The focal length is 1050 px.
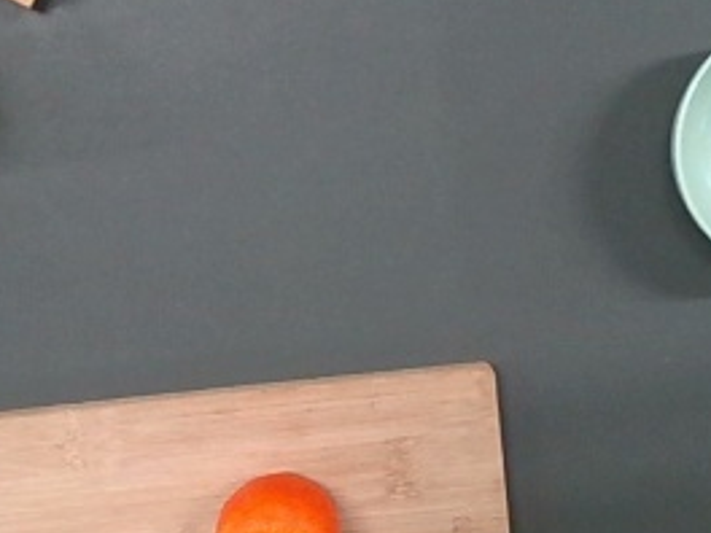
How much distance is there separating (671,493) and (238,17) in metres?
0.37

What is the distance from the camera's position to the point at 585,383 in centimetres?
60.0

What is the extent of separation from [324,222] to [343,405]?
0.338 ft

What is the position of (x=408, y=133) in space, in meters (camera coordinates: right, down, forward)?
(0.029, -0.074, 0.583)

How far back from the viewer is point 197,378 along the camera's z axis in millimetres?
595

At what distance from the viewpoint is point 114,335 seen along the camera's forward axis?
591 millimetres

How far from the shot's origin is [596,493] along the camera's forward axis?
60.8 cm

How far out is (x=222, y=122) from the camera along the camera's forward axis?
580 millimetres

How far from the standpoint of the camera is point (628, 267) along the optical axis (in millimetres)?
594

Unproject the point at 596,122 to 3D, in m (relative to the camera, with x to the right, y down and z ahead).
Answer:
(0.134, -0.080, 0.584)

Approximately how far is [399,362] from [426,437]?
0.04 m

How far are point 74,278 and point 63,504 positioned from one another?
0.13 meters

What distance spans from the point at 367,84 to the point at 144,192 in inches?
5.44

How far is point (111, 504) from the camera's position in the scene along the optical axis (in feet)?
1.93

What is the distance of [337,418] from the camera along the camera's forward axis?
0.59 metres

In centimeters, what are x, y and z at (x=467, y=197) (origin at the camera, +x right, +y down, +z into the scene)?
(6.2, -3.8, 58.7)

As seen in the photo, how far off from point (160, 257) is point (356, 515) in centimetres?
18.4

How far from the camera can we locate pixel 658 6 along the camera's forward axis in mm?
578
